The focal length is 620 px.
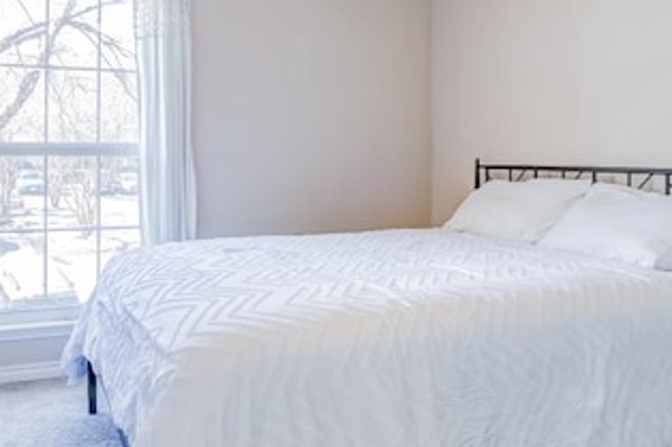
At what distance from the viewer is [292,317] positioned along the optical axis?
1571mm

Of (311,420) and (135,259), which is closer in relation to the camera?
(311,420)

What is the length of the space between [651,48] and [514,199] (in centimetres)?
92

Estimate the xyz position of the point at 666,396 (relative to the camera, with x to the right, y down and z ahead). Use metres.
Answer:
(1.01, 0.52, 2.08)

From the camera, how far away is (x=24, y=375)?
331cm

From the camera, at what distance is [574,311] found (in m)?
1.93

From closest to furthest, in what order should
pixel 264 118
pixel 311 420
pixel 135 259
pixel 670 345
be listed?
pixel 311 420
pixel 670 345
pixel 135 259
pixel 264 118

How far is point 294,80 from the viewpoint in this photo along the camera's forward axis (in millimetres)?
3861

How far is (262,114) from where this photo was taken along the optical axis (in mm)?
3775

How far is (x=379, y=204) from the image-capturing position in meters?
4.25

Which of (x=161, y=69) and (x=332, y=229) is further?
(x=332, y=229)

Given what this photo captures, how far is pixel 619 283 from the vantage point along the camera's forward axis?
6.91 ft

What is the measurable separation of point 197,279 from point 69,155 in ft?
6.01

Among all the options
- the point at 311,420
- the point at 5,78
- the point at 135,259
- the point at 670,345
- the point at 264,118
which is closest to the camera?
the point at 311,420

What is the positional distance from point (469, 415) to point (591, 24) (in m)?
2.29

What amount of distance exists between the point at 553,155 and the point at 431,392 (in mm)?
2202

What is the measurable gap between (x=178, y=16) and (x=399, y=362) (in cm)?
256

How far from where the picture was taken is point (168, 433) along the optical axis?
135cm

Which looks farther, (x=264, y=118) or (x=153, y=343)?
(x=264, y=118)

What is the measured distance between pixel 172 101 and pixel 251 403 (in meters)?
2.36

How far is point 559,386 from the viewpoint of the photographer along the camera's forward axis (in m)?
1.87

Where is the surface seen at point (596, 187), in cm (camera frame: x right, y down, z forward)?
(118, -18, 298)

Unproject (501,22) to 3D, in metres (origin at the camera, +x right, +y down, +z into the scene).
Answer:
(0.98, -1.21, 3.71)
